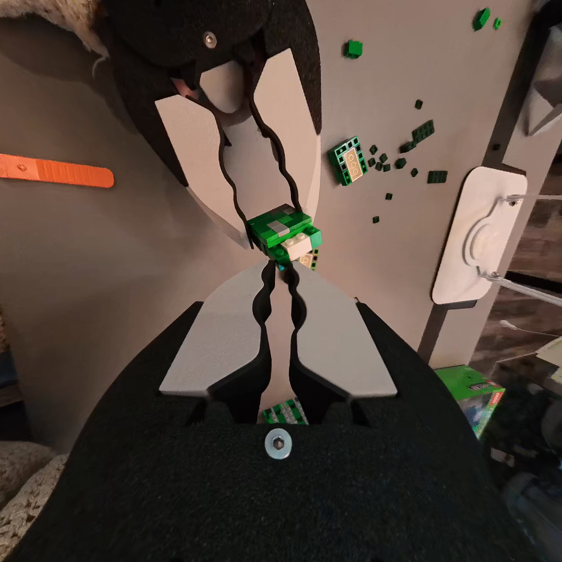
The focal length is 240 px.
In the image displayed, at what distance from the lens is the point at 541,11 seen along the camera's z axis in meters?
0.305

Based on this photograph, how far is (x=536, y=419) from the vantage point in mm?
2135

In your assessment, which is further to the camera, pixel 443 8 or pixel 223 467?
pixel 443 8

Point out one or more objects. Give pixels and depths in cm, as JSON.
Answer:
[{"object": "part-built block", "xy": [348, 161], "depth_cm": 26.1}, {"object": "assembly", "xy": [279, 228], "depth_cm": 14.2}]

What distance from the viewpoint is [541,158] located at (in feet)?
1.337

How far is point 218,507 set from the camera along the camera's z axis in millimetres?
41

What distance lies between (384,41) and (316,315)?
326mm

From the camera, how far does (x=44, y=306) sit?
21.3cm

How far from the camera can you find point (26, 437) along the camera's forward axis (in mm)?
297

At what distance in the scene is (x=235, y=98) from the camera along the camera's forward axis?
14.5cm

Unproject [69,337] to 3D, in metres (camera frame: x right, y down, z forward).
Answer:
(-0.205, 0.055, 0.228)

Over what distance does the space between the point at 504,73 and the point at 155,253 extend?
506mm

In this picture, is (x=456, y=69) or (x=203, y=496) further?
(x=456, y=69)

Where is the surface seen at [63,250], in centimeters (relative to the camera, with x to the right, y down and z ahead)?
(-18.9, -2.6, 20.6)

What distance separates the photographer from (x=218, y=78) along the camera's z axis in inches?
5.21

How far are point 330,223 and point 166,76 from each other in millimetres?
220

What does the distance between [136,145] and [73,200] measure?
0.230ft
